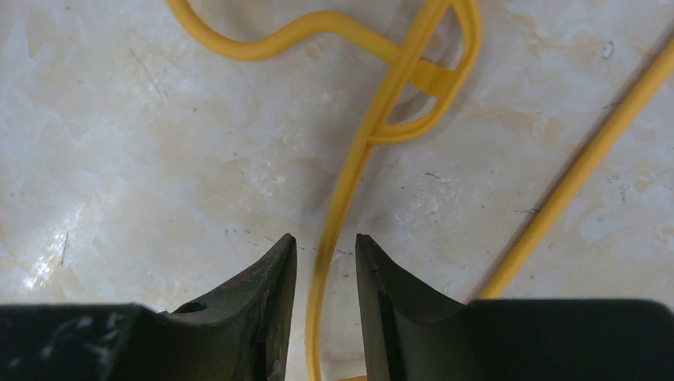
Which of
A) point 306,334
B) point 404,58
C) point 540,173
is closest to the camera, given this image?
point 404,58

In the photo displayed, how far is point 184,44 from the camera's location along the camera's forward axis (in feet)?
0.461

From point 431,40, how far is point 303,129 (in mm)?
63

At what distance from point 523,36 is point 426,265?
10.5cm

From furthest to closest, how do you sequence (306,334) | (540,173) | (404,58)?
(306,334) → (540,173) → (404,58)

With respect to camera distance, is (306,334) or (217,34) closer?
(217,34)

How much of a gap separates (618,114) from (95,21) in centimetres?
21.6

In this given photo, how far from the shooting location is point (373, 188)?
0.154 meters

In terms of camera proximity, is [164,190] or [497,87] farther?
[164,190]

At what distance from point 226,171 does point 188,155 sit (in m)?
0.019

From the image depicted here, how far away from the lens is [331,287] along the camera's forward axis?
17.0 cm

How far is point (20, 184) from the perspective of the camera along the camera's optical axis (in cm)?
16.5

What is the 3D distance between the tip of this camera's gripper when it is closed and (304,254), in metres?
0.022

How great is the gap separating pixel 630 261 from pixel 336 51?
6.39 inches

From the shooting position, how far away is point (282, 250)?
0.119m

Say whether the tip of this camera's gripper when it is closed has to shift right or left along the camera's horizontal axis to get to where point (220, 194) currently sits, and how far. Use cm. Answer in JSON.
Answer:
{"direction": "left", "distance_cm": 5.0}

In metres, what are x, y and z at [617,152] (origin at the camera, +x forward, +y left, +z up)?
(0.142, -0.117, 0.017)

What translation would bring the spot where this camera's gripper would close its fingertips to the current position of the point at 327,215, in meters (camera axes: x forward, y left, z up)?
(0.010, 0.001, 0.010)

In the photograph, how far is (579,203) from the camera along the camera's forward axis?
149 mm

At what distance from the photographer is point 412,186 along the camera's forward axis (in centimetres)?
15.2

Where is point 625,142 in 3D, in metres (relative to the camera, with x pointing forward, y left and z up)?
(0.140, -0.119, 0.021)

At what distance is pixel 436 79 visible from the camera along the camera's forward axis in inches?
5.29

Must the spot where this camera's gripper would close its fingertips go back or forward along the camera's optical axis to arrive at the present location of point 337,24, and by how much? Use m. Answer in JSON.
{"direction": "back", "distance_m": 0.020}

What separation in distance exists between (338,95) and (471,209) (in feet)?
0.254

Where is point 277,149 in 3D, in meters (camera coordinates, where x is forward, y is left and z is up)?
(0.151, 0.026, 0.019)

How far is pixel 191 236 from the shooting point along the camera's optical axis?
0.167 meters

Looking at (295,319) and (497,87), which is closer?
(497,87)
